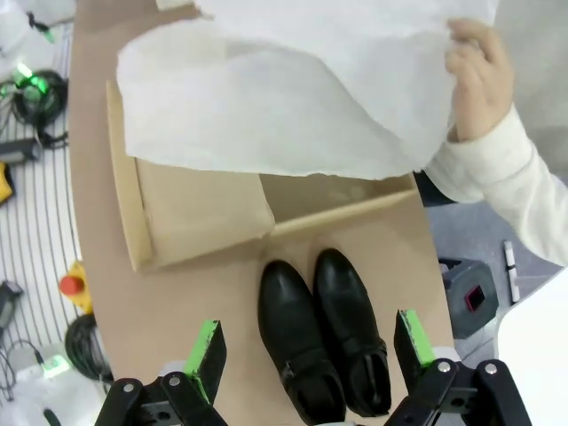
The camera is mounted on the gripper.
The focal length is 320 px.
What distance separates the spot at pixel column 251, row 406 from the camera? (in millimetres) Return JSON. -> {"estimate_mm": 459}
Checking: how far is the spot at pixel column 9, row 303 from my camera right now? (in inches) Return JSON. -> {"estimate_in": 19.6}
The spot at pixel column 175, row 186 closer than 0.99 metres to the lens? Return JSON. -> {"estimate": true}
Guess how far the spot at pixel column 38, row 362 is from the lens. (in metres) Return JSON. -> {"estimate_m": 0.465}
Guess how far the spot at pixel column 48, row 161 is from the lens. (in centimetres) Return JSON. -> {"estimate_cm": 58.2}
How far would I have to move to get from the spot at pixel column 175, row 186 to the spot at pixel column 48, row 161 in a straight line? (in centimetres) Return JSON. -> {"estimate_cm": 37.7}
